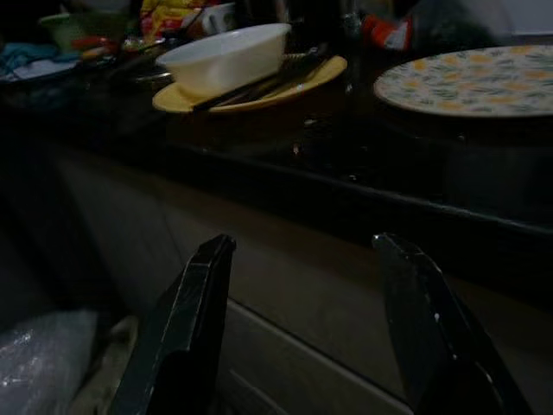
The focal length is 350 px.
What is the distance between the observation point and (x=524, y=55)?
1.077ft

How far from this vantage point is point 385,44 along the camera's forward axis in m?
0.45

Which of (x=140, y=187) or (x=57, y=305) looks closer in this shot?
(x=140, y=187)

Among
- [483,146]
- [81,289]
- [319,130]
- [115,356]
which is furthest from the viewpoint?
[81,289]

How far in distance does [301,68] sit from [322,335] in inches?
11.33

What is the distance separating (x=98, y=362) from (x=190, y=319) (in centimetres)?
75.0

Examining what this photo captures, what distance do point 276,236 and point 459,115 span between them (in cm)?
17.5

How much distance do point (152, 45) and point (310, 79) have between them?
1.742 ft

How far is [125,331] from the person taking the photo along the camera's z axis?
0.77 metres

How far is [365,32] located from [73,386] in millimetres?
747

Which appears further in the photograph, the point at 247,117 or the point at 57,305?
the point at 57,305

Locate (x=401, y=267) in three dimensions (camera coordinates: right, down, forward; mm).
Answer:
(32, 17, 90)

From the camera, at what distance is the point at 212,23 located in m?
0.74

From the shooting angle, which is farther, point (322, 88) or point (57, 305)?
point (57, 305)

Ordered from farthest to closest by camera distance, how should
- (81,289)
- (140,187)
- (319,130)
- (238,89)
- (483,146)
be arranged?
(81,289) → (140,187) → (238,89) → (319,130) → (483,146)

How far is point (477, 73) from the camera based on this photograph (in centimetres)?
31.6

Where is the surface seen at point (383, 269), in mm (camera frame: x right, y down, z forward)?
(30, 19, 102)

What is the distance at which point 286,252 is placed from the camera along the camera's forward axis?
1.065 feet

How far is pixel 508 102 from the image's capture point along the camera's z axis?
0.812ft

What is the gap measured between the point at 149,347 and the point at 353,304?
0.26 metres

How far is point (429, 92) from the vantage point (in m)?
0.30

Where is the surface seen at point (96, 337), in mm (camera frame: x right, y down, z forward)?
(-379, 281, 727)

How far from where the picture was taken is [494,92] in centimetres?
26.9
